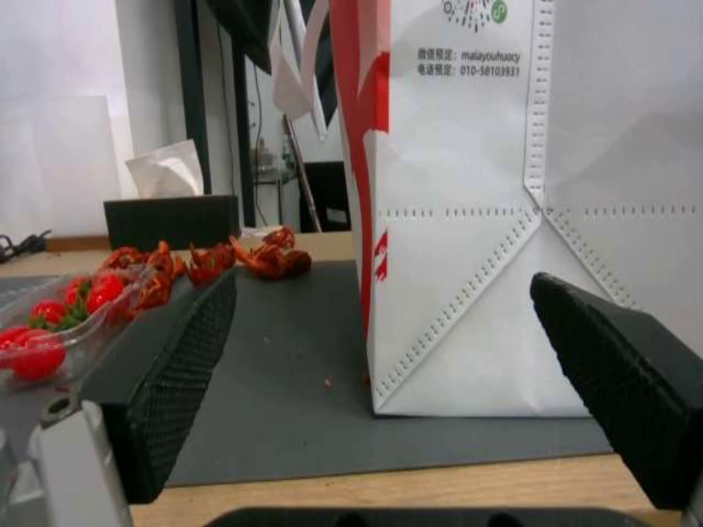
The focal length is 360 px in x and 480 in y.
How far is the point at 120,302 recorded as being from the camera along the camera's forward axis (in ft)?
1.12

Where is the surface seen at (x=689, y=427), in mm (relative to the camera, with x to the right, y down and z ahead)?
(63, 24, 65)

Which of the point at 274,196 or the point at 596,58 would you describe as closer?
the point at 596,58

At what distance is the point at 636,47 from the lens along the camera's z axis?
19.0 cm

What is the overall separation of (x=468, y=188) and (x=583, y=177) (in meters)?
0.07

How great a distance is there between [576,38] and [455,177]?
0.280 ft

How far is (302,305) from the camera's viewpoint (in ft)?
1.34

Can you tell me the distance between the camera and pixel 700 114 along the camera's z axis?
0.19m

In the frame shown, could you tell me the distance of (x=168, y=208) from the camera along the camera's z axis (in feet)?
2.24

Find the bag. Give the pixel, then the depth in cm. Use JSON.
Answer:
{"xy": [469, 278], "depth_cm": 21.1}

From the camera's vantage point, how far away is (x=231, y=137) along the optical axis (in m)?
1.17

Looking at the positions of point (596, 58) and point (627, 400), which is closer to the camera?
point (627, 400)

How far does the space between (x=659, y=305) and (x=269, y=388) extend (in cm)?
26.1

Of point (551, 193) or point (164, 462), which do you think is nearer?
point (164, 462)

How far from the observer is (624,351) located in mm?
80

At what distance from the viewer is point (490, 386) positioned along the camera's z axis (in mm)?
220

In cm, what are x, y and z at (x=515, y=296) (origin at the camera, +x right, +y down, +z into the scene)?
(9.9, 1.7, 21.2)

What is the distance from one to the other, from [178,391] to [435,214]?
6.22 inches
